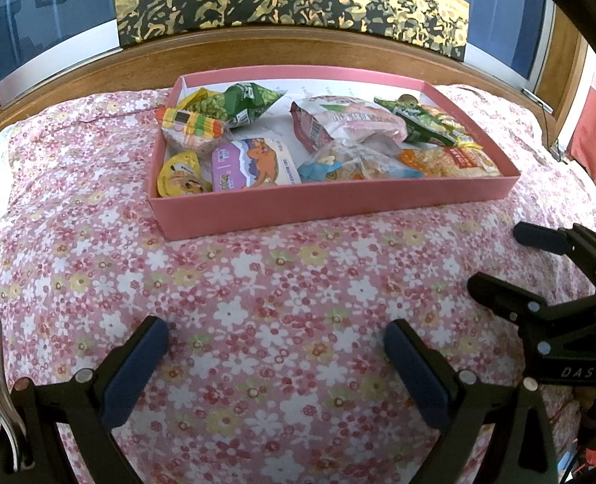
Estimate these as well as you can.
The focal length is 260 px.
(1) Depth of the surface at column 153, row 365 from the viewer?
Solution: 79 millimeters
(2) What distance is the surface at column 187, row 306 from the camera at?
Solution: 105 millimeters
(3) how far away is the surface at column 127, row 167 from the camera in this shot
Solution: 155 millimeters
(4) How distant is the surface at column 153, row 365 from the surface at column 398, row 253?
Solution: 128 millimeters
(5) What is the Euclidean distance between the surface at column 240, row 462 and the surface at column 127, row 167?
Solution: 192 millimeters
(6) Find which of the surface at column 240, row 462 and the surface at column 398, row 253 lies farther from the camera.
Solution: the surface at column 398, row 253
